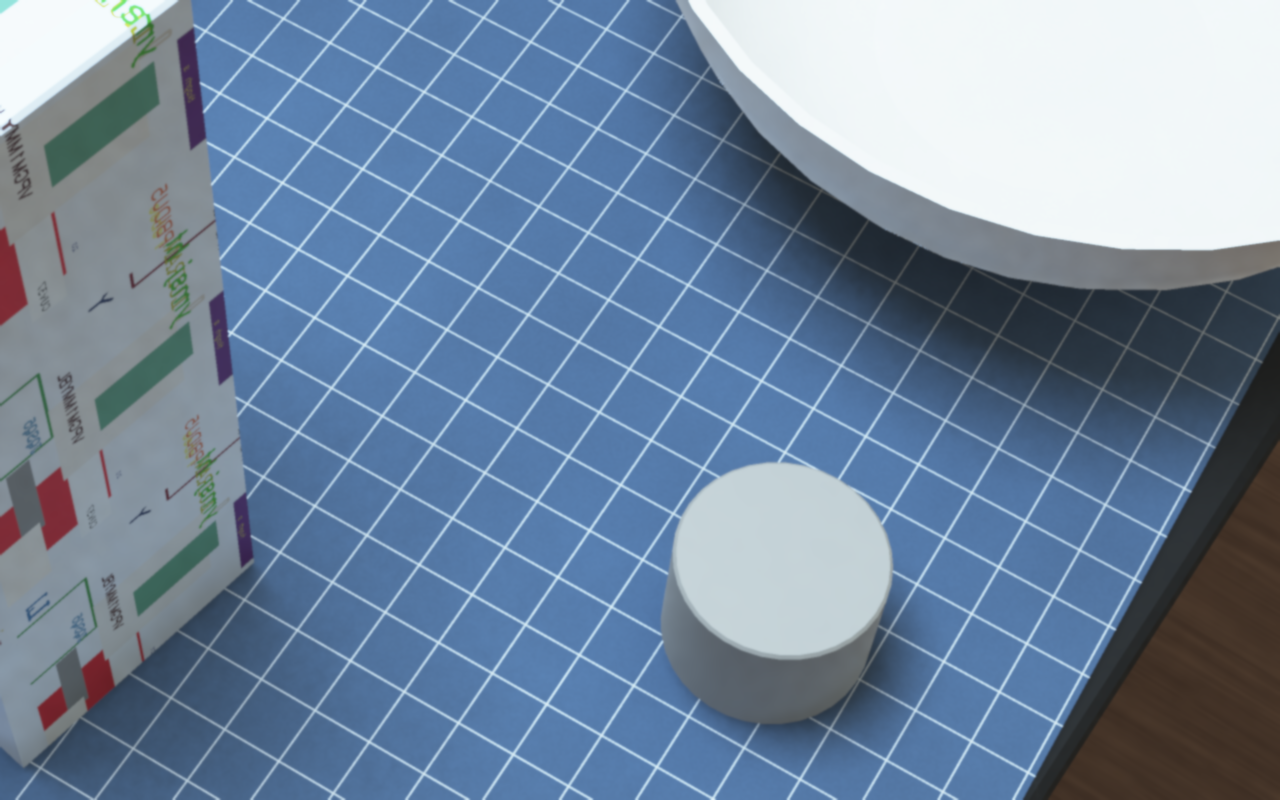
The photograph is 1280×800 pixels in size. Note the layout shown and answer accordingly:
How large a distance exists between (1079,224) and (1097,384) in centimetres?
3.7

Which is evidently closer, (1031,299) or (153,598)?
(153,598)

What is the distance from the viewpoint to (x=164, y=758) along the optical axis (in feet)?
1.688

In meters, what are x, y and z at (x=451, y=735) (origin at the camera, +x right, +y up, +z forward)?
(-0.036, -0.064, 0.521)

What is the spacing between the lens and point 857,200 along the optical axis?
0.531 metres

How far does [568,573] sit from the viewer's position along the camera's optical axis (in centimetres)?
54.0

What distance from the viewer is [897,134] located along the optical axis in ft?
1.950

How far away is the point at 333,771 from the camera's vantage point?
0.516 metres

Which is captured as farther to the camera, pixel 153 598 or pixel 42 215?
pixel 153 598

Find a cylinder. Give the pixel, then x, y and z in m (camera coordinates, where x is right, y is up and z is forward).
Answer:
[775,592], at (0.025, -0.036, 0.507)

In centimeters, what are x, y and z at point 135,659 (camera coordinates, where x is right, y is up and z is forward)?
(-9.6, -4.9, 52.0)

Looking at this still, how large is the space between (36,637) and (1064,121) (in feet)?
0.837

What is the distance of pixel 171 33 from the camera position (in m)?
0.388

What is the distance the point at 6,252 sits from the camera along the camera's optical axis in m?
0.390

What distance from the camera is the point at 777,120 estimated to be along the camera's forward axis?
1.726 feet

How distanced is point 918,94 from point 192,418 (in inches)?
7.96

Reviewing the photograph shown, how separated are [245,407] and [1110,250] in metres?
0.176

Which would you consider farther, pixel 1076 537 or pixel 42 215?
pixel 1076 537
